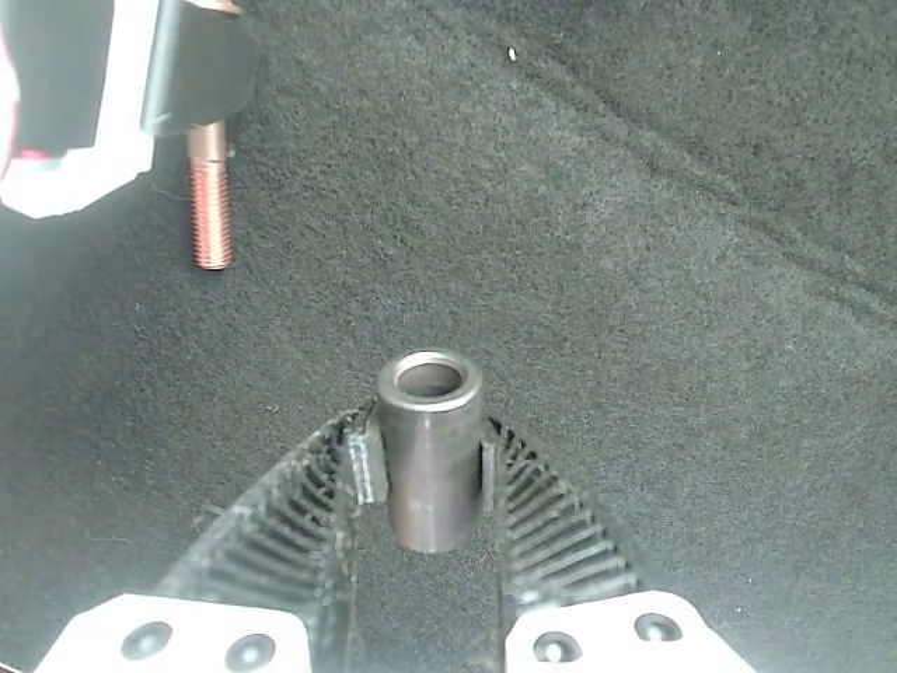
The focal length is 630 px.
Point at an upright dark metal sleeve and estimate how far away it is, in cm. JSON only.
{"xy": [430, 452], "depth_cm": 11.5}
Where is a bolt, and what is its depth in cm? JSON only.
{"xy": [208, 196], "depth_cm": 17.8}
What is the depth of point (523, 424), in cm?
20.4
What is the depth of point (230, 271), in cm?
18.7
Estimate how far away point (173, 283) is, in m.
0.19
